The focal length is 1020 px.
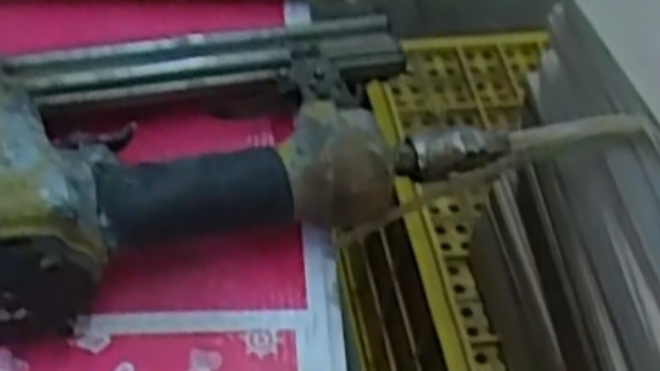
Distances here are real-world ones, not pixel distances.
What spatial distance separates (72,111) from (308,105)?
11.1 centimetres

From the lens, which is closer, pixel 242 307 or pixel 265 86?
pixel 242 307

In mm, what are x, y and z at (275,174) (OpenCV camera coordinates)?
(-23, -5, 435)

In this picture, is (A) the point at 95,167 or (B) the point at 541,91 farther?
(B) the point at 541,91

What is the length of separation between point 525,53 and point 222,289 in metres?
0.808

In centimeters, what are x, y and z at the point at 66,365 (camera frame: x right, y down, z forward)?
(-10.8, 7.4, 41.6)

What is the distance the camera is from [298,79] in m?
0.501

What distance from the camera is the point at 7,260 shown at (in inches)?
14.80

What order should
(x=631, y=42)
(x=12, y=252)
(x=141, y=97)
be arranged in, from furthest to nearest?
(x=631, y=42) → (x=141, y=97) → (x=12, y=252)

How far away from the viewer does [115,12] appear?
1.847 feet

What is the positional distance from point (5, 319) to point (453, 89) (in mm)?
802

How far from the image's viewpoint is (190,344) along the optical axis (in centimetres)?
42.7

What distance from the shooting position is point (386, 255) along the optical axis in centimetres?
100.7

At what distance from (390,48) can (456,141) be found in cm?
9.4

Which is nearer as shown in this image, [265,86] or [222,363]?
[222,363]

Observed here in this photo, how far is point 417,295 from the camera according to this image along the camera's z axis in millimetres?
958

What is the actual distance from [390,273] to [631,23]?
391 mm

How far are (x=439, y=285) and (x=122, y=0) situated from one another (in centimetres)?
47.3

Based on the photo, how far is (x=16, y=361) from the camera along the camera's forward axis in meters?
0.414

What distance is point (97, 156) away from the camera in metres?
0.438

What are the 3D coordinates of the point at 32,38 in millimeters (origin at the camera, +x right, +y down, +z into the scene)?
(-161, -79, 551)

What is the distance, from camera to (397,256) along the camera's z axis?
97.9cm

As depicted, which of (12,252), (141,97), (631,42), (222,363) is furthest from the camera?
(631,42)
